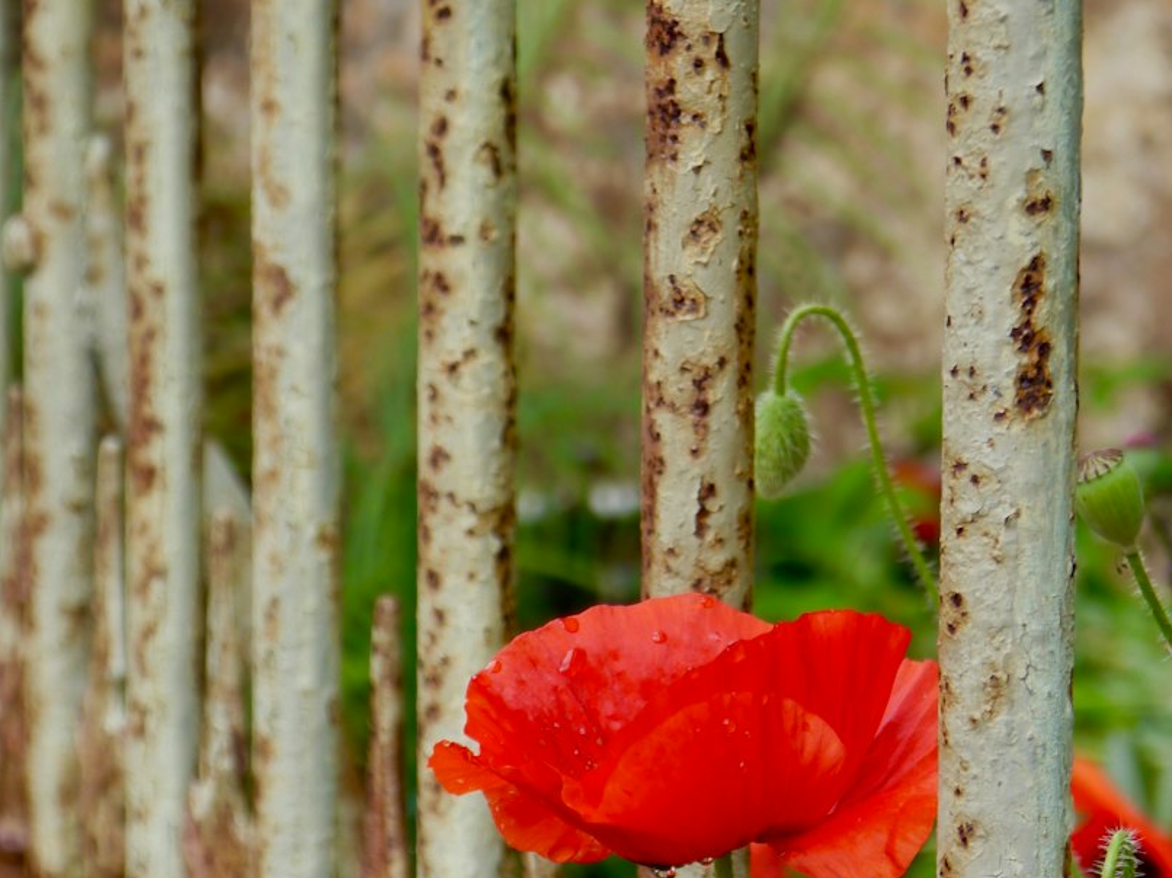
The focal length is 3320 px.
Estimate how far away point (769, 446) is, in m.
0.56
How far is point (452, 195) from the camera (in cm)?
60.1
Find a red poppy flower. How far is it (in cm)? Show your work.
Position in the image: (707, 740)
Opposite edges: (439, 744), (935, 752)
Span in the image = √((935 - 439)² + (752 - 744)²) = 496 px
True span ≈ 7.2 cm
Distance = focal length · true span / span in the image = 3320 · 7.2 / 496 = 48.2 cm
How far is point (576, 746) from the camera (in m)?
0.48
